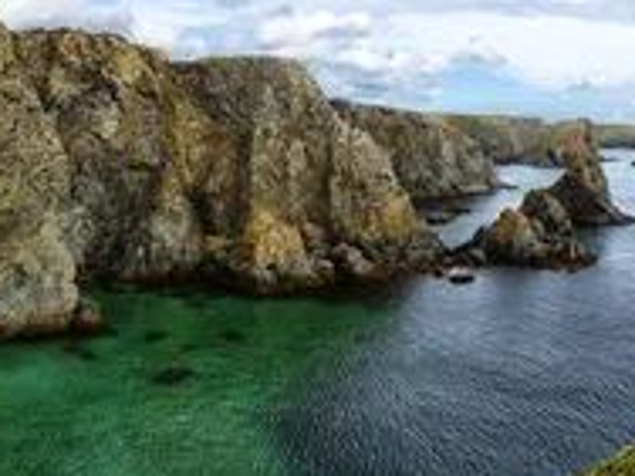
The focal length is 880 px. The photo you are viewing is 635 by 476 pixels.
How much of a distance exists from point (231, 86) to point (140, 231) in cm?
1500

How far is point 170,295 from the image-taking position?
171 feet

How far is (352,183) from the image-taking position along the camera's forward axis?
67.7 meters

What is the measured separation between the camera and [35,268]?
4141 cm

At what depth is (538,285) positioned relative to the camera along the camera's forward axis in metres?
66.2

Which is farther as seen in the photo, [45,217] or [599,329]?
[599,329]

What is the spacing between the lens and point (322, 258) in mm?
61838

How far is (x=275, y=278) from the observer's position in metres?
56.8

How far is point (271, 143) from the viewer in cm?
6392

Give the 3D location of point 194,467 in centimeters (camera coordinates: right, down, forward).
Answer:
(-386, 718, 2787)

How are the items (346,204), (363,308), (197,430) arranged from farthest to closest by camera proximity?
(346,204), (363,308), (197,430)

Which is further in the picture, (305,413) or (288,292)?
(288,292)

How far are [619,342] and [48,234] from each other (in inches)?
1156

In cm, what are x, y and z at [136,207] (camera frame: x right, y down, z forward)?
(-1186, -200, 5798)

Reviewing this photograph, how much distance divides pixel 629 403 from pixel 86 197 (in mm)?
32577

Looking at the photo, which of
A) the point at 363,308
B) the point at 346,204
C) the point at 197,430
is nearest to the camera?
the point at 197,430

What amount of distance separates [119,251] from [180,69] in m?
17.1

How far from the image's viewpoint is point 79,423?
98.9 feet

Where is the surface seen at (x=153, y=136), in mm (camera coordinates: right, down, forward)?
(-10928, -6846, 59102)

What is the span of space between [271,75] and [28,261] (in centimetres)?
3070

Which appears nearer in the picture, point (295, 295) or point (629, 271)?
point (295, 295)

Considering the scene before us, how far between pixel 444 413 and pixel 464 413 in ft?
2.52

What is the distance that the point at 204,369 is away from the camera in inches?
1517
